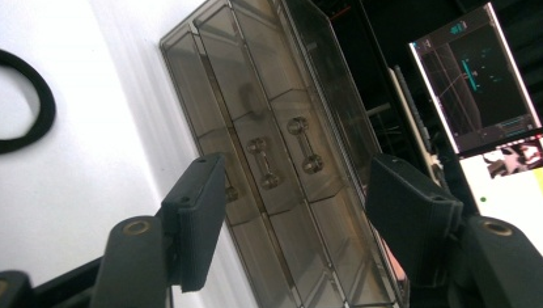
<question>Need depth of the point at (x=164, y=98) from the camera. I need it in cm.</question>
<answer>About 20.7 cm</answer>
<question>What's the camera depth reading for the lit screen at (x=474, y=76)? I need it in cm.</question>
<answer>About 138.3 cm</answer>
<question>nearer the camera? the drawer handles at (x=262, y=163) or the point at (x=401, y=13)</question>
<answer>The drawer handles at (x=262, y=163)</answer>
